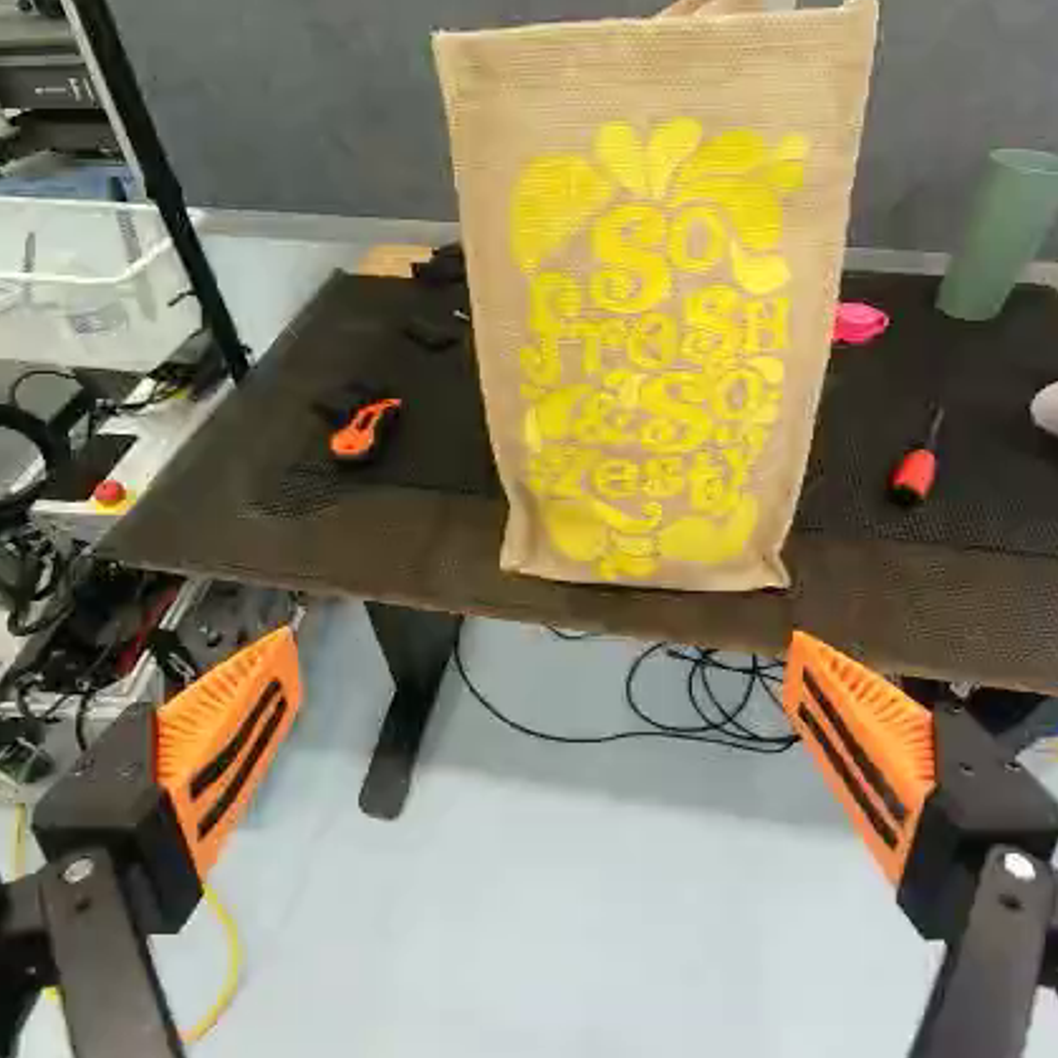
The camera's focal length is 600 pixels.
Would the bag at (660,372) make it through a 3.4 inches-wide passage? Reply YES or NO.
NO
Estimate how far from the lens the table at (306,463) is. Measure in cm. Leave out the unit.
56.8
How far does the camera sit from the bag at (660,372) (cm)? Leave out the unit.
35.1
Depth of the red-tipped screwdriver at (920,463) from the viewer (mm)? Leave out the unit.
518
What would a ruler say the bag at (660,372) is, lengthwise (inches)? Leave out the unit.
13.6
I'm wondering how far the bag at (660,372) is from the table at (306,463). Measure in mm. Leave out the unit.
366
